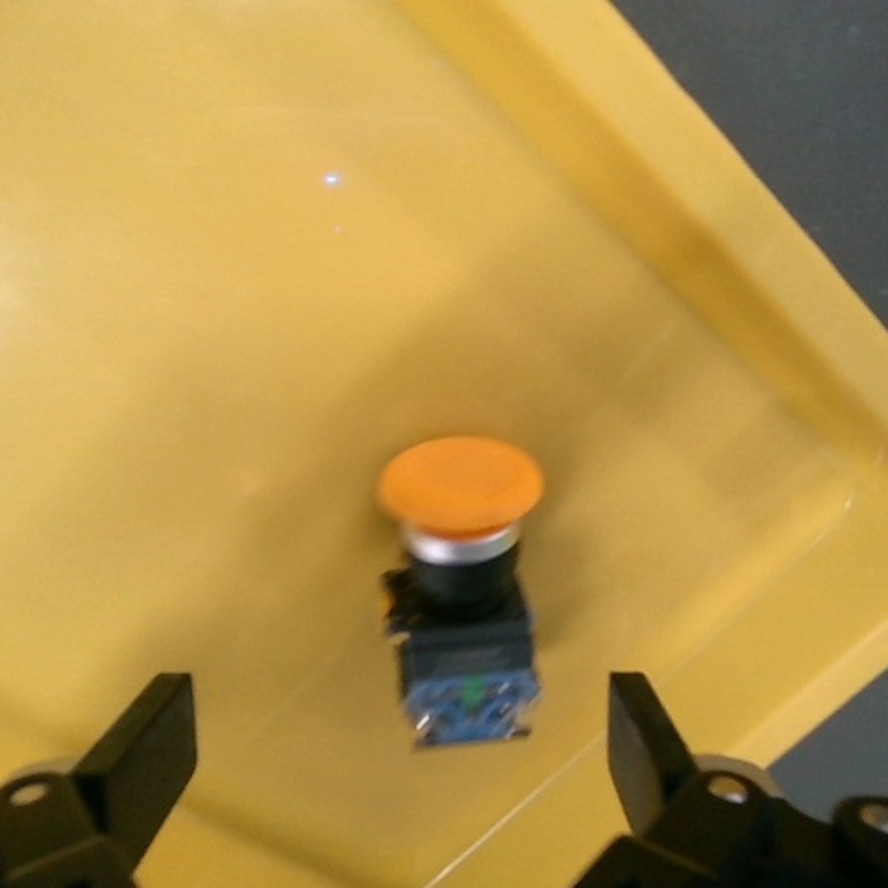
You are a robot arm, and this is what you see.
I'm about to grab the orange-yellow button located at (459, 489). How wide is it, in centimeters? 3.9 centimeters.
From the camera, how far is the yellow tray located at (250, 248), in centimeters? 16.7 centimeters.
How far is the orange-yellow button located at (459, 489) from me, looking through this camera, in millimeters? 167 millimeters.
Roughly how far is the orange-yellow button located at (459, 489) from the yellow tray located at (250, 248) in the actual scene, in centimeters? 7.4 centimeters.
